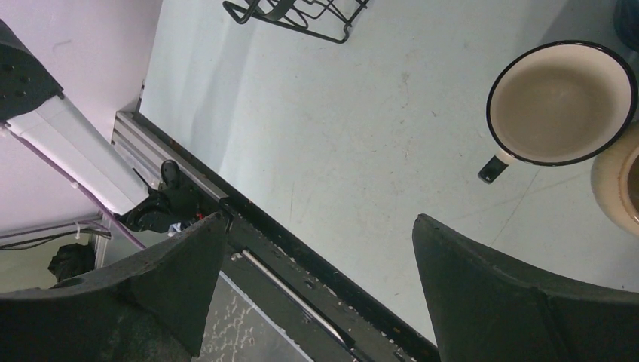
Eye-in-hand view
From the camera's view, does the white mug at (562, 98) add to the count of things on the gripper's left side?
Answer:
No.
One statement says the white mug at (562, 98) is right of the image centre; another says it is left. Which should be accepted, the first or the second?
Answer:
The first.
